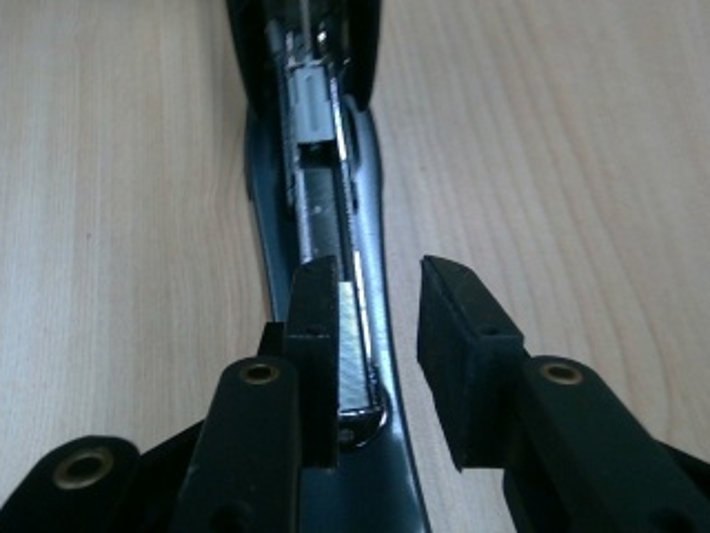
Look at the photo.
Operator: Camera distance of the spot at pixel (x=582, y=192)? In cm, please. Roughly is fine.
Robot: 20 centimeters
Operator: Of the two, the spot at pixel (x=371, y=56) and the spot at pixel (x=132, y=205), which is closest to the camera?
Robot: the spot at pixel (x=371, y=56)
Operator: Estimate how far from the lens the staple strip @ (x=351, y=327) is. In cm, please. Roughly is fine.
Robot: 14 centimeters
